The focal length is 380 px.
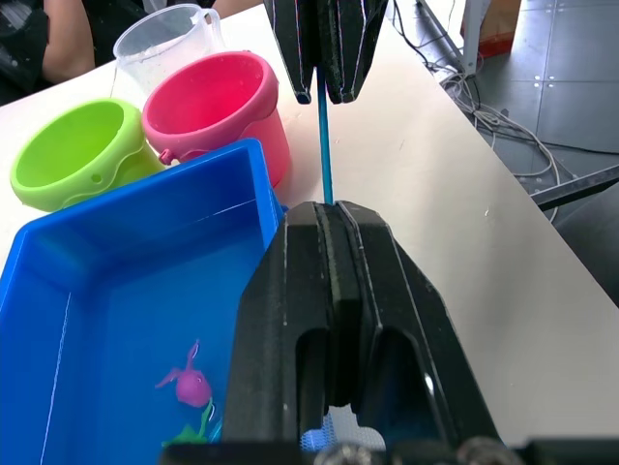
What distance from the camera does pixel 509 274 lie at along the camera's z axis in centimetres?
25.7

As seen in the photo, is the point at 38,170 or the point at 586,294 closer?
the point at 586,294

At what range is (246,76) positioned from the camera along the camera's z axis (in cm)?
35.0

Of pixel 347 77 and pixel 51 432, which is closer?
pixel 347 77

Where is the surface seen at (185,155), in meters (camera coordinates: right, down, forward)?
(-0.091, -0.057, 0.288)

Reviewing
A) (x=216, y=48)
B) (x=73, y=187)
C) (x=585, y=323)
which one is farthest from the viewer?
(x=216, y=48)

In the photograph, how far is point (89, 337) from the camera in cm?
28.7

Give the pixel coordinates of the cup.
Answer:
(163,45)

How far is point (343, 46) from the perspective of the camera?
9.6 cm

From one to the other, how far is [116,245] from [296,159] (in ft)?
0.590

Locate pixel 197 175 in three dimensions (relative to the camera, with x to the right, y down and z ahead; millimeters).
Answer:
(-79, -40, 278)

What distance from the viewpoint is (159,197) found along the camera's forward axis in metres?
0.283

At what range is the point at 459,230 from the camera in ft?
0.942

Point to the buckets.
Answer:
(218, 103)

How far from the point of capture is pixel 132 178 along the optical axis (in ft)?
1.053

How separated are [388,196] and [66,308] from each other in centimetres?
27.2

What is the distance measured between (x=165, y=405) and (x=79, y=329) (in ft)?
0.336

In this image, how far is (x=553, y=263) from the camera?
253mm

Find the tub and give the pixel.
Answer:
[146,252]

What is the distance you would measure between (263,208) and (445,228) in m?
0.148
